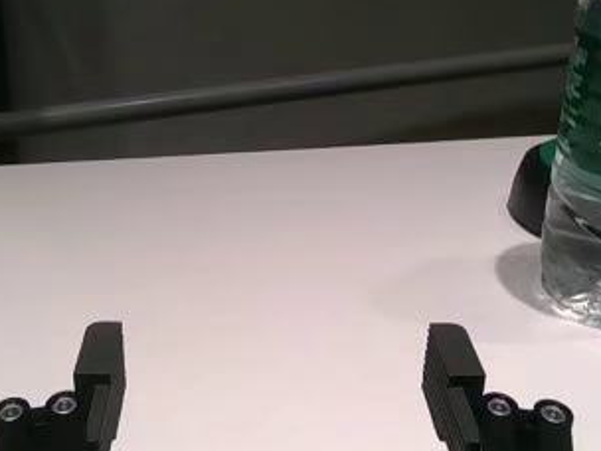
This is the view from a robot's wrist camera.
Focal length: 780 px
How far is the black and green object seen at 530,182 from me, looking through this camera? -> Along the camera's viewing axis, the black and green object seen at 530,182 is 388 mm out.
